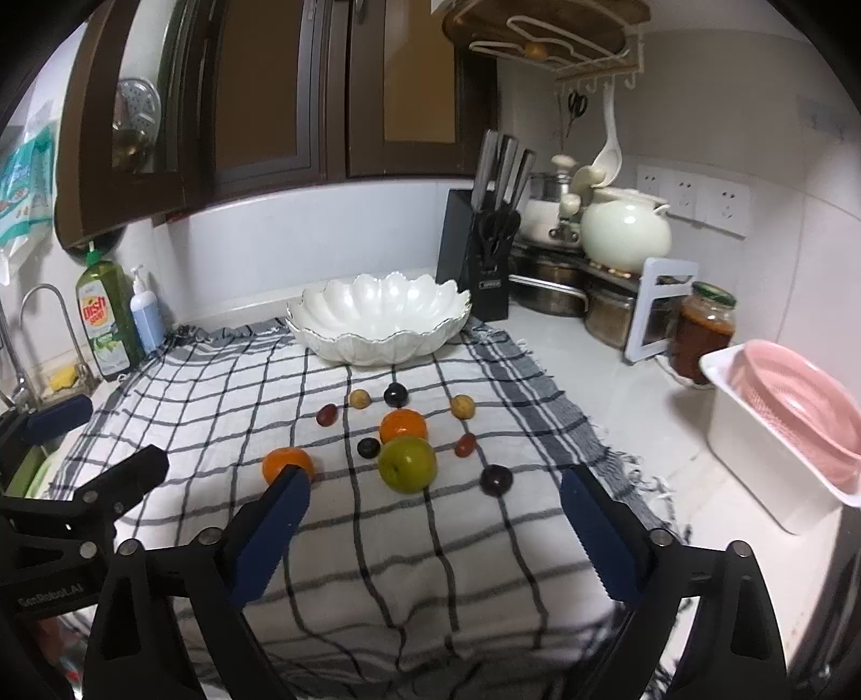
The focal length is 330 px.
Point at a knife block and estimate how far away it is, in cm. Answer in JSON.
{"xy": [458, 261], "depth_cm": 54.9}
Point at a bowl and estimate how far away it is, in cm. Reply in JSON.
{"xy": [366, 322], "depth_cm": 57.2}
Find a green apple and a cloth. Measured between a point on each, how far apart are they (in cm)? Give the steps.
Green apple: at (408, 460), depth ≈ 25.5 cm
Cloth: at (444, 592), depth ≈ 19.1 cm
Gap in the image plane ≈ 8.5 cm
Depth gap = 25.5 − 19.1 = 6.4 cm
Total distance = √(gap in the image plane² + depth gap²) = √(8.5² + 6.4²) = 10.6 cm
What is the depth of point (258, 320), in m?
0.591
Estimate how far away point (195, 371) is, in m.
0.443
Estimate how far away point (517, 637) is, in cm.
15.5
